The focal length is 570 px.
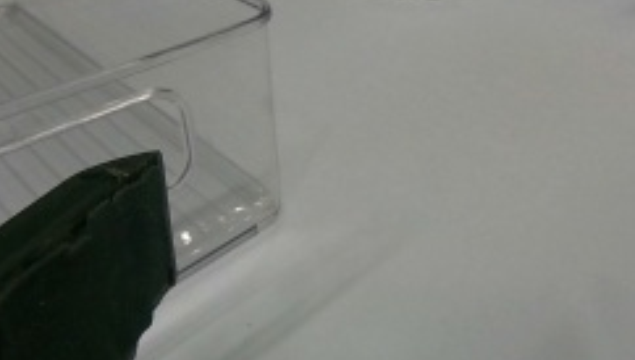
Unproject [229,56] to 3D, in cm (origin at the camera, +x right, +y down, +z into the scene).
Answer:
(-2.3, -3.4, 15.9)

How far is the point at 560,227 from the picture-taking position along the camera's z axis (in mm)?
202

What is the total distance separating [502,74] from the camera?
288 mm

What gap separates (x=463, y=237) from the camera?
0.199 metres

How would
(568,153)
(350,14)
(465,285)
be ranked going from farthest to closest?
(350,14), (568,153), (465,285)

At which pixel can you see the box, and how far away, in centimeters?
(40, 103), 12.9 centimeters

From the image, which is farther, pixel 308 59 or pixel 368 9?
pixel 368 9

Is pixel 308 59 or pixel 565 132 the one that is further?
pixel 308 59

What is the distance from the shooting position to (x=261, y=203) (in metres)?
0.199

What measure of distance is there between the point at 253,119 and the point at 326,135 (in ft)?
0.250

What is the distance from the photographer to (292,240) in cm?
20.2

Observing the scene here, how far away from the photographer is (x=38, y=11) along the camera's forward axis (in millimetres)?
329

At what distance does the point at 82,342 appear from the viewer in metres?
0.074

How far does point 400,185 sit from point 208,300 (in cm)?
8.4

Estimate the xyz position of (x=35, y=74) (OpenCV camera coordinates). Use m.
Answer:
(-0.132, -0.050, 0.290)

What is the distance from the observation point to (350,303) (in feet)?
0.593

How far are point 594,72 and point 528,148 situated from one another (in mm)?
88

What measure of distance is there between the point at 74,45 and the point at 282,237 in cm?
17.4
